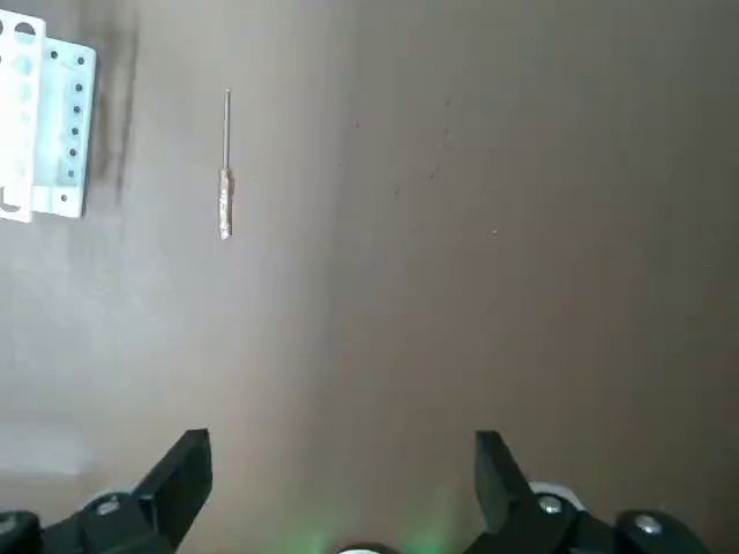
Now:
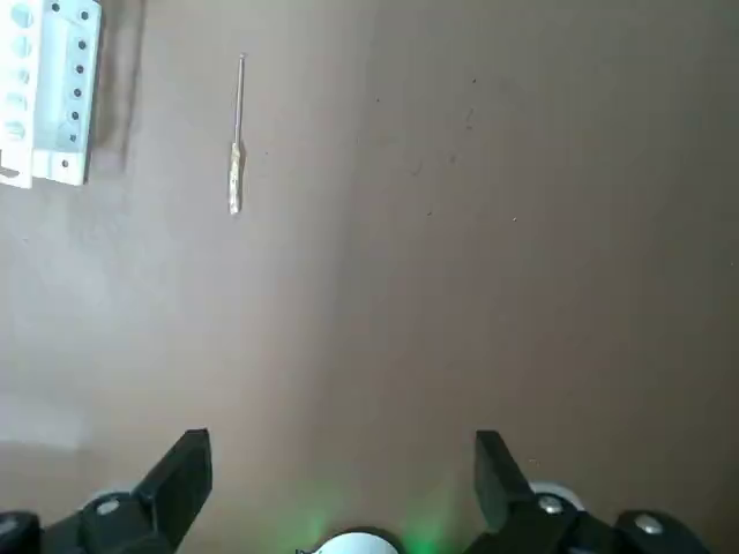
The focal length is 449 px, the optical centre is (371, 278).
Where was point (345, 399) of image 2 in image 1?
[340, 414]
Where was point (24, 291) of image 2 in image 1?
[26, 321]
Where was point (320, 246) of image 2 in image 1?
[308, 265]
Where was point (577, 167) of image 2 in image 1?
[550, 179]
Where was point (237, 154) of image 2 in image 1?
[226, 181]
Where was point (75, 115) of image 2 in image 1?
[73, 152]
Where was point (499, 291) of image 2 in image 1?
[483, 301]
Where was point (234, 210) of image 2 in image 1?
[226, 234]
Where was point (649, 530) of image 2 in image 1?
on the gripper
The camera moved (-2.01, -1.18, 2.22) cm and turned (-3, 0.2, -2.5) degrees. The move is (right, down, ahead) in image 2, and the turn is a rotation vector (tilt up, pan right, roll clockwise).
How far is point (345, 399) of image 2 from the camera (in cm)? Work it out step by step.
Match in image 1: (340, 414)
Lens distortion: small
With the camera's turn undone = (340, 414) rotated by (3, -0.2, 2.5) degrees = (334, 387)
Parallax in y = 387 - 399 = -12 px
Pixels from centre = 387 - 278 = 109 px
Depth = (focal length × move down - pixels from centre × move ahead) / parallax = (449 × (-1.18) - 109 × 2.22) / (-12) = (-529.82 - 241.98) / (-12) = -771.8 / (-12) = 64.3 cm
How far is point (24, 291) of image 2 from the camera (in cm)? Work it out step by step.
Match in image 1: (26, 321)
Lens distortion: small
With the camera's turn undone = (26, 321) rotated by (3, -0.2, 2.5) degrees = (23, 282)
Parallax in y = 282 - 291 = -9 px, too small to triangulate
Depth by eye ≈ 61.3 cm
